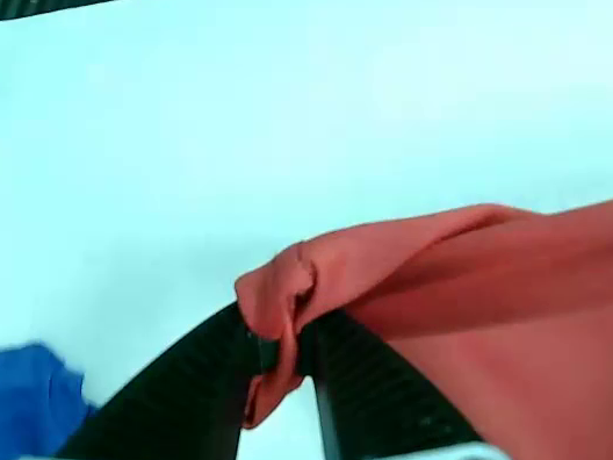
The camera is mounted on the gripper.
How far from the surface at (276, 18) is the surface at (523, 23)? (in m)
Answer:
about 0.173 m
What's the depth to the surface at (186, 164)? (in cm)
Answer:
about 36.4 cm
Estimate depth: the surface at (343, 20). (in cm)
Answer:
about 38.0 cm
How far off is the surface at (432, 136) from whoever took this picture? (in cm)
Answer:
about 32.9 cm
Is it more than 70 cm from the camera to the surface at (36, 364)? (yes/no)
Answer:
no
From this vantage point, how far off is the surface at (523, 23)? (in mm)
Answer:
about 344 mm
